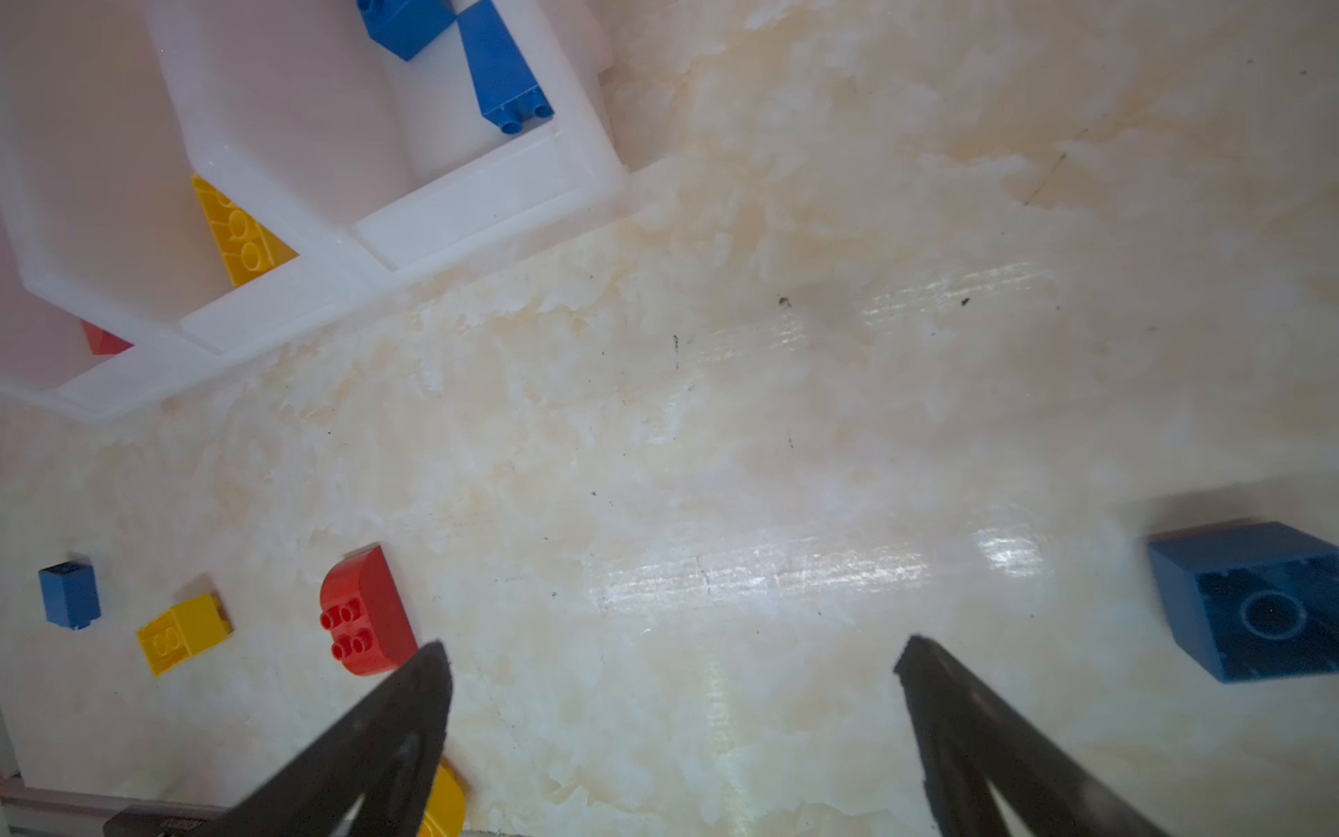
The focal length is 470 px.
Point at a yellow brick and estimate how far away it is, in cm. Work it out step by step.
Pixel: (192, 626)
Edges: (171, 609), (195, 655)
Size in the image = √((195 − 171)² + (655 − 609)²) = 52 px
Actual size ≈ 3.1 cm
Distance from the camera = focal length × actual size ÷ size in the image = 470 × 3.1 ÷ 52 = 28.0 cm
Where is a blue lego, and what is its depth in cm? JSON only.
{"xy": [1215, 582], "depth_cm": 13.0}
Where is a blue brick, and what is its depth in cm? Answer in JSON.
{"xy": [415, 30], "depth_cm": 20.1}
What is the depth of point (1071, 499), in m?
0.157
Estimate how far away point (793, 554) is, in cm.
18.9
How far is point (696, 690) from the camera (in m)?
0.210
